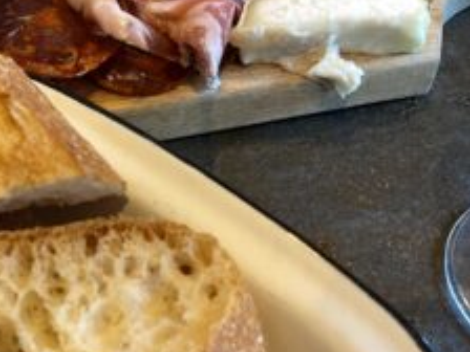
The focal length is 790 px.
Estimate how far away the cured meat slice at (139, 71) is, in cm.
30.5
